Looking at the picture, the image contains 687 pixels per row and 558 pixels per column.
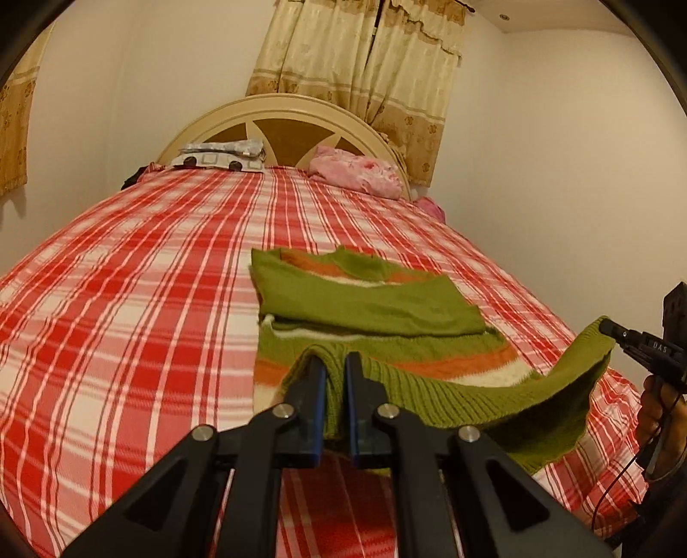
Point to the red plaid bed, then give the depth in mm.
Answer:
(129, 309), 280 mm

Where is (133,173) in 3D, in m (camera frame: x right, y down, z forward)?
(-1.492, -0.887, 1.363)

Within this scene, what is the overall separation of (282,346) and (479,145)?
238.0cm

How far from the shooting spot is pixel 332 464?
19.5 cm

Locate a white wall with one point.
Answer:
(558,193)

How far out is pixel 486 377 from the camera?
0.306m

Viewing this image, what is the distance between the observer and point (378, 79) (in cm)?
140.6

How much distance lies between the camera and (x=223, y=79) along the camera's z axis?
122.6cm

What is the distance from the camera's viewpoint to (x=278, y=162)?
5.319 feet

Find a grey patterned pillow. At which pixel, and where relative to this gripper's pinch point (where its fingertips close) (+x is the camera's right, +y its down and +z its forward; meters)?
[223, 157], offset (-0.637, -0.806, 1.122)

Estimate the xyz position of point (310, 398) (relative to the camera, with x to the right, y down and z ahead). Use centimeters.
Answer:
(-0.9, 3.6, 8.4)

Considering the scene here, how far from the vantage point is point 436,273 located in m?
0.624

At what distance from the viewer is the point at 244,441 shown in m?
0.060

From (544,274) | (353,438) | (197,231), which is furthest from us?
(544,274)

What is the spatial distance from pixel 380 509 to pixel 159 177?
4.499 ft

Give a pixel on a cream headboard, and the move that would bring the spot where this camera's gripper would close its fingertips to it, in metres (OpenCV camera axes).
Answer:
[279, 116], offset (-0.378, -1.215, 1.312)

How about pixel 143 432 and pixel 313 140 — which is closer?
pixel 143 432

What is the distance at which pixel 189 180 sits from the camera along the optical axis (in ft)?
3.113

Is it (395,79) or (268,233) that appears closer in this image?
(268,233)

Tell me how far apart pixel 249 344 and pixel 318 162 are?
1.437 metres

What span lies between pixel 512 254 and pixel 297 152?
1667 millimetres
